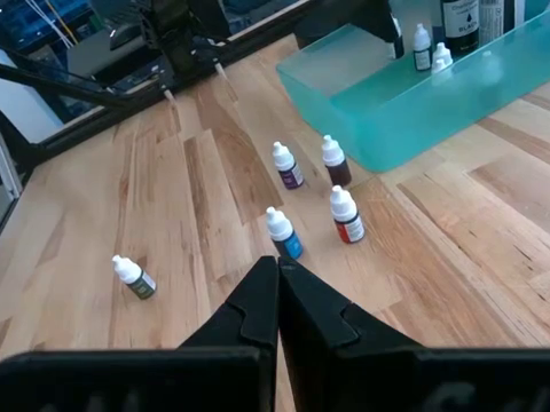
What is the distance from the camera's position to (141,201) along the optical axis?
447 millimetres

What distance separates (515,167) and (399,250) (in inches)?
4.20

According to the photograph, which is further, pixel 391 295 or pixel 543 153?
pixel 543 153

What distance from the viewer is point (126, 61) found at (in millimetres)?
899

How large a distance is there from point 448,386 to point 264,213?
1.028 ft

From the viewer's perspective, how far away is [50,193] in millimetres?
574

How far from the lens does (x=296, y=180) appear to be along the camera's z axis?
1.154ft

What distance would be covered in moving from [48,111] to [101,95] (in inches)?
97.86

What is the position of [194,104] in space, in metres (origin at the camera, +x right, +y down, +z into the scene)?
(-0.139, -0.173, 0.625)

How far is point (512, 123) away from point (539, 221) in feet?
0.361

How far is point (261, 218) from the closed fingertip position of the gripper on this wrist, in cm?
23.5

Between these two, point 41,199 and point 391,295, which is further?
point 41,199

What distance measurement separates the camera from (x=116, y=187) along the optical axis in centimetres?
50.2

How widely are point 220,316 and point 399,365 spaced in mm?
36

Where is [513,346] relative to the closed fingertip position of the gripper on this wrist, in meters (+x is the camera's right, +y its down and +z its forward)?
(0.121, 0.054, 0.090)

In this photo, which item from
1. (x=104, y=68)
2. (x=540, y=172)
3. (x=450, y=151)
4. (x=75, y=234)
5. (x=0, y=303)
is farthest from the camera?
(x=104, y=68)

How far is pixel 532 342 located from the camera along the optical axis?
0.651 feet

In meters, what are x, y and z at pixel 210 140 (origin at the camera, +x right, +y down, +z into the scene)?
(-0.090, -0.090, 0.503)

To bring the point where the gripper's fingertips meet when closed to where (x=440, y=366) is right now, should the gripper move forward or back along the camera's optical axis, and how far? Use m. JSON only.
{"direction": "back", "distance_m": 0.074}

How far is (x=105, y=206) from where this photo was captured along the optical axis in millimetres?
474

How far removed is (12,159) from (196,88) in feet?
1.235

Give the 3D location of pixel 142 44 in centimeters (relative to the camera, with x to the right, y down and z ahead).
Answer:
(-32.6, -39.9, 88.5)

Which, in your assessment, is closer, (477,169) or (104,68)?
(477,169)

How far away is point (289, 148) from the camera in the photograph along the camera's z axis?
1.361 ft

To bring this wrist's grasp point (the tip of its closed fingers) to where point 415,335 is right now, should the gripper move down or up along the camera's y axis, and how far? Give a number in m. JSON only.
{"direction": "down", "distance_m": 0.056}

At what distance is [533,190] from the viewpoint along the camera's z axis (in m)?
0.264

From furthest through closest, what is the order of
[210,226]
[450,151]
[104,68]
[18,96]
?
[18,96] → [104,68] → [210,226] → [450,151]
